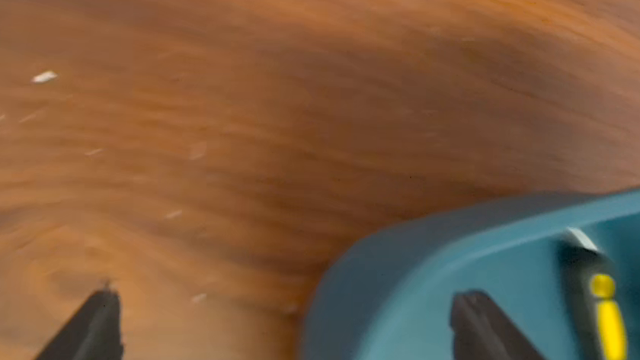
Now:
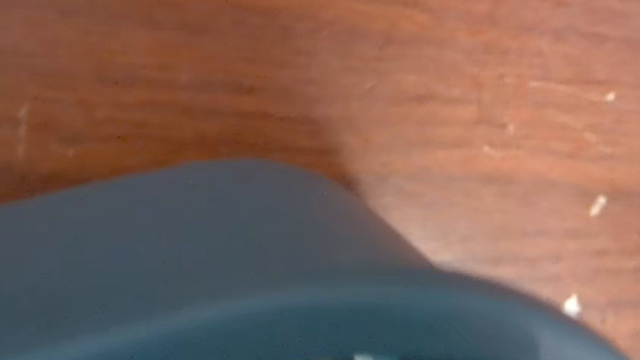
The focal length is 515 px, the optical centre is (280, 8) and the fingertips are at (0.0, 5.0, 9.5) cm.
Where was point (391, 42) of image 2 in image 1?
[611, 144]
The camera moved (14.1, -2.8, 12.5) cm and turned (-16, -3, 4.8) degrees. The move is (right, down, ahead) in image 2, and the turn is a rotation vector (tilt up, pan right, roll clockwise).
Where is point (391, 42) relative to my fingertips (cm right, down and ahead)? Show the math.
In image 1: (611, 144)
Lens distortion: small
With the camera's turn undone = (611, 144) rotated by (16, 3, -4.8) degrees = (645, -30)
Disparity in x = 645 - 391 = 254 px
Pixels from centre = 645 - 280 = 365 px
Depth = (focal length · move right - pixels from centre · move ahead) / disparity = (515 · 14.1 - 365 · 12.5) / 254 = (7261.5 - 4562.5) / 254 = 2699 / 254 = 10.6 cm
Right of the camera = (x - centre x) · depth / focal length = (391 - 280) · 10.6 / 515 = 2.3 cm
Down from the camera = (y - centre y) · depth / focal length = (42 - 8) · 10.6 / 515 = 0.7 cm
Offset = (right, down, depth) - fingertips = (2.3, 0.7, 10.6) - (0.0, 5.0, 9.5) = (2.3, -4.3, 1.1) cm
Between the fingers? no
